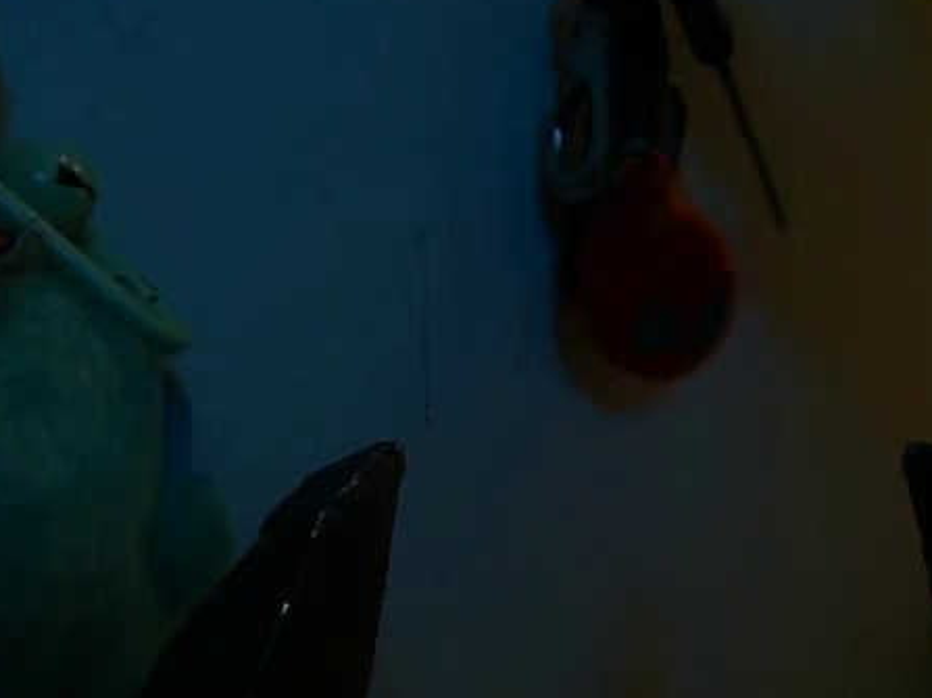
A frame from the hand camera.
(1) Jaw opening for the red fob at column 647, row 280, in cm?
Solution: 3.8cm
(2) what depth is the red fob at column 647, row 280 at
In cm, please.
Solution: 19.0cm
